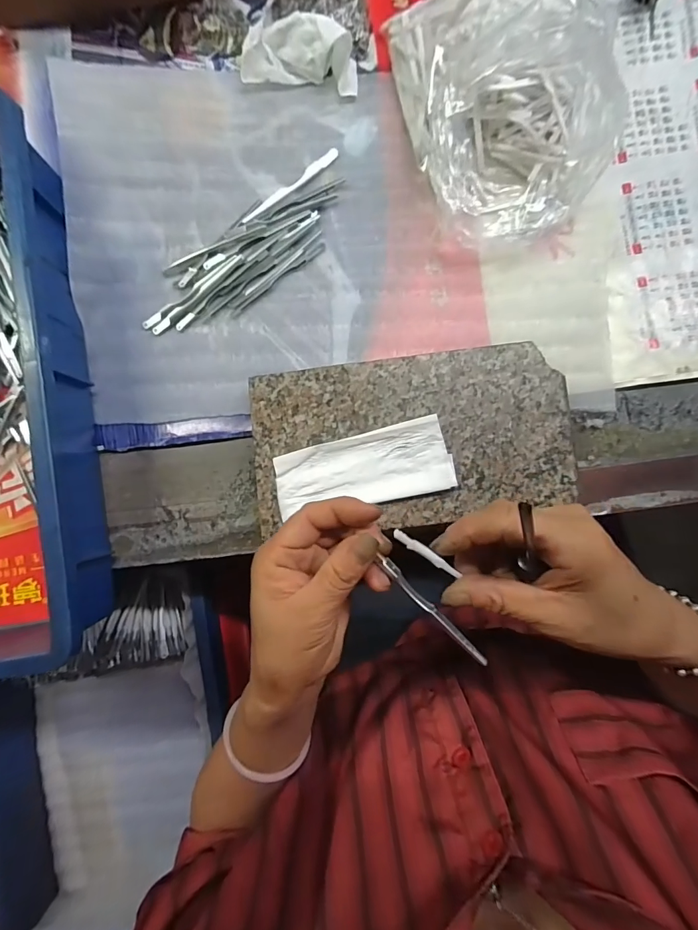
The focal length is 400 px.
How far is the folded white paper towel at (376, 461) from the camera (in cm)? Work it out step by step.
Edge pixels: (277, 498), (451, 454)
True span ≈ 13.8 cm
Span in pixels = sqrt((451 - 277)^2 + (498 - 454)^2) = 179 px
Distance = focal length * true span / span in pixels = 400 * 13.8 / 179 = 30.8 cm
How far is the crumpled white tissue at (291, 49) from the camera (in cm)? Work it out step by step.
Edge pixels: (241, 50), (357, 66)
True span ≈ 9.9 cm
Span in pixels = sqrt((357 - 241)^2 + (66 - 50)^2) = 117 px
Distance = focal length * true span / span in pixels = 400 * 9.9 / 117 = 33.8 cm
